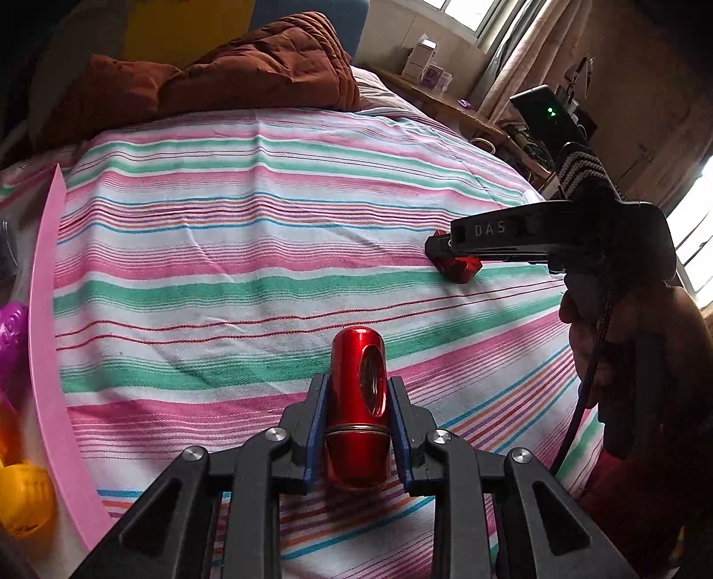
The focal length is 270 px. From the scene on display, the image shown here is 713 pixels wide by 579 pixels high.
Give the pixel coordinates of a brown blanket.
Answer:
[245,76]

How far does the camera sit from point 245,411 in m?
0.104

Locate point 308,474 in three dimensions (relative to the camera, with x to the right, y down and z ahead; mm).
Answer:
(-12, 44, 64)

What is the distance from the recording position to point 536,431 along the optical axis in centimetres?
14.8

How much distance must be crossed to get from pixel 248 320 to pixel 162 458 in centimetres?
7.8

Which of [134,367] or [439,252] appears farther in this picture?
[439,252]

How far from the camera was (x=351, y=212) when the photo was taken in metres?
0.206

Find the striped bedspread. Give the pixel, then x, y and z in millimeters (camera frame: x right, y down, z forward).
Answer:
[223, 250], at (-77, -36, 145)

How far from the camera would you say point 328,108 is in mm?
334

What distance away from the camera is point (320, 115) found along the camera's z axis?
0.305m

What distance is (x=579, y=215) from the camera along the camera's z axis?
0.267ft

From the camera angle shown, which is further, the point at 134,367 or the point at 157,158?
the point at 157,158

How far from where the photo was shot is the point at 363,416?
93 millimetres

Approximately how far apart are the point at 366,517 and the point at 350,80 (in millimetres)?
527

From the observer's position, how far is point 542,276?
0.274m

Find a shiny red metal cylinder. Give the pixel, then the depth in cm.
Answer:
(357,401), 9.6 cm

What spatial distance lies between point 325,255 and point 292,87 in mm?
290

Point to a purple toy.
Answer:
(11, 339)

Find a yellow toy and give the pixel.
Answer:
[22, 499]

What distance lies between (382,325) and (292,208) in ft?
0.351

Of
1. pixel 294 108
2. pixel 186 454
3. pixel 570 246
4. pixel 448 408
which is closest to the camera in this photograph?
pixel 186 454

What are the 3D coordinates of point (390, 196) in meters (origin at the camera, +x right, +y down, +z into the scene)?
(0.034, -0.108, 0.240)
